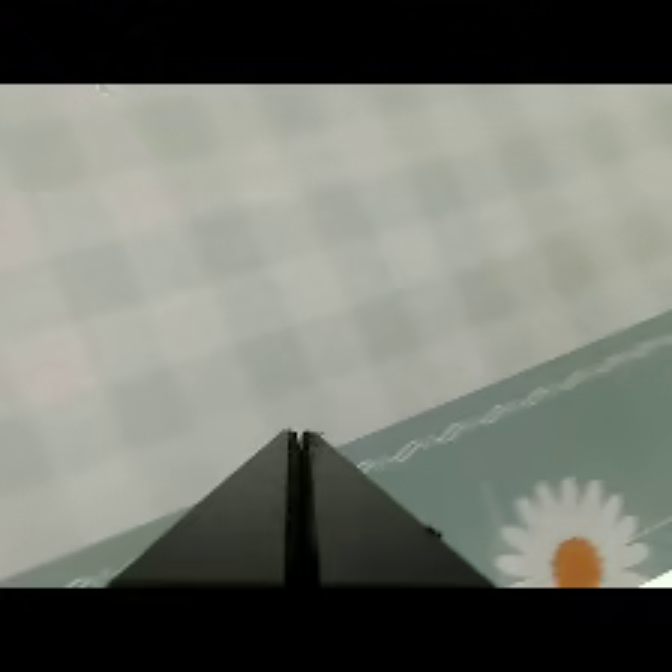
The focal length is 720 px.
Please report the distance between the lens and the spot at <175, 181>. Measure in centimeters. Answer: 42.3 cm.
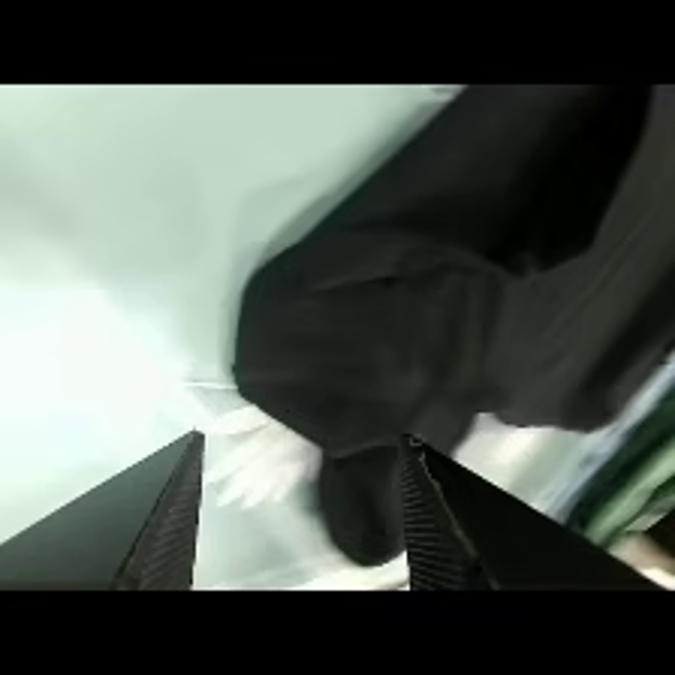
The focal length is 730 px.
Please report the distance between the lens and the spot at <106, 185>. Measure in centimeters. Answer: 16.6 cm.
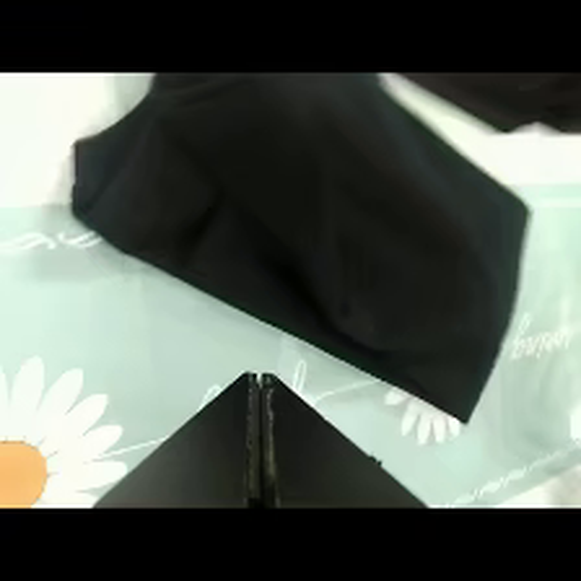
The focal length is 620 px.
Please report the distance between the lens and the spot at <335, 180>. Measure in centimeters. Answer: 40.2 cm.
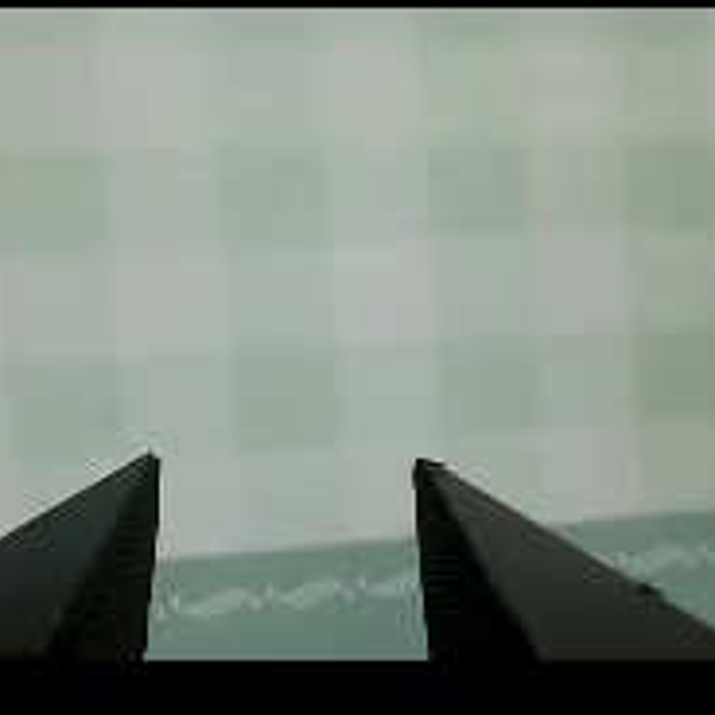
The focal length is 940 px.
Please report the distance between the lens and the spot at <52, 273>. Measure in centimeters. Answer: 32.3 cm.
